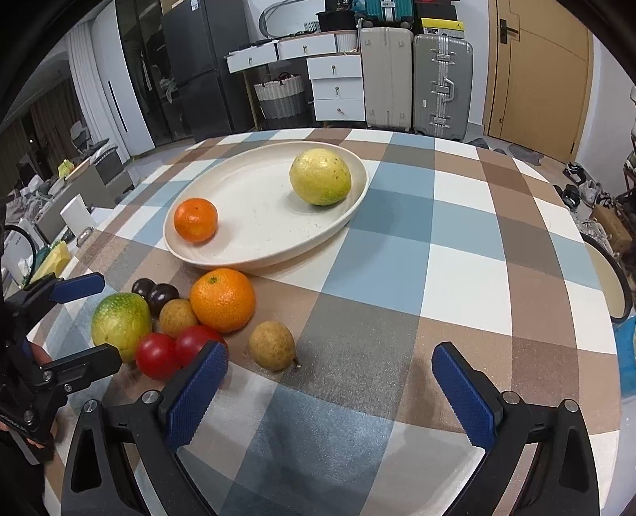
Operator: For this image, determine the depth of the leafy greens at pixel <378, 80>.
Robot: leafy greens not visible
Operator: At which pixel can you see a mandarin, and how far away, in centimetres?
Robot: <195, 219>, 19.3 cm
Operator: The point at <256, 277> vs the point at <467, 339>: is the first one farther from the camera?
Robot: yes
Operator: Do you have the big speckled green fruit in sight?
Robot: yes
